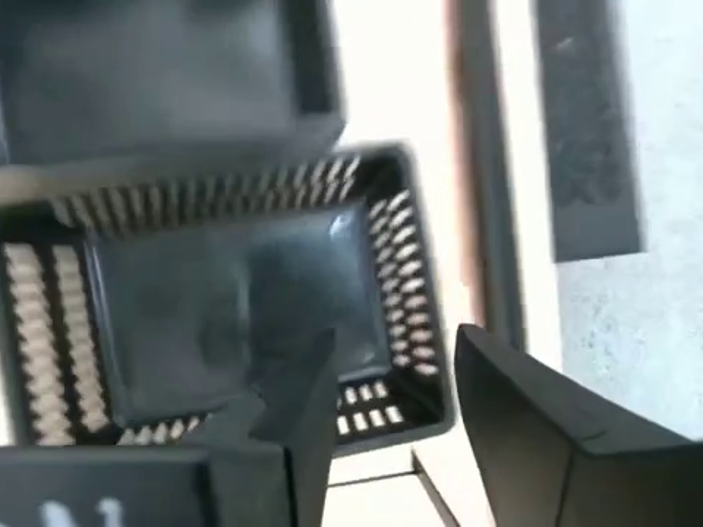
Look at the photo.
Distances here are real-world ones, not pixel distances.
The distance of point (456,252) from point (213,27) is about 173 mm.
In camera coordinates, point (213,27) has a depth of 225 mm.
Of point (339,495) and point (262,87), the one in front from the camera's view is point (262,87).
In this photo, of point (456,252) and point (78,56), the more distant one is point (456,252).
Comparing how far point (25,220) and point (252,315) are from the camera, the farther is point (252,315).
